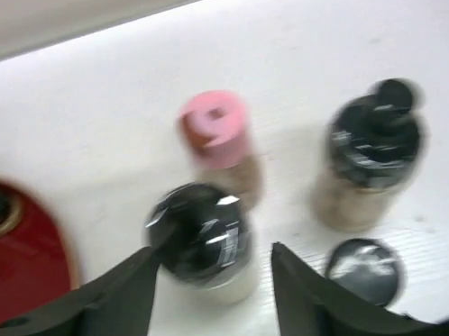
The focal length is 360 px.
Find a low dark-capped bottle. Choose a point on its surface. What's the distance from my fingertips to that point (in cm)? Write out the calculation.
Where the fingertips would meet: pixel (213, 253), depth ≈ 14.9 cm
Low dark-capped bottle: pixel (368, 270), depth ≈ 19.0 cm
Forward = object depth - fingertip depth = 19.0 - 14.9 = 4.1 cm
Right of the fingertips ≈ 8.2 cm
Down from the fingertips ≈ 1.5 cm
Total distance = sqrt(forward^2 + right^2 + down^2) = sqrt(4.1^2 + 8.2^2 + 1.5^2) = 9.3 cm
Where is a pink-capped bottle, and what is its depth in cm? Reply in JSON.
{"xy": [216, 133], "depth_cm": 23.6}
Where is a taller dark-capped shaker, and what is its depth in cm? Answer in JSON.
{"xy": [374, 160], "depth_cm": 20.9}
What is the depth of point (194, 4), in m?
0.446
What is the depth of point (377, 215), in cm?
27.7
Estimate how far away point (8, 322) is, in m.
0.075
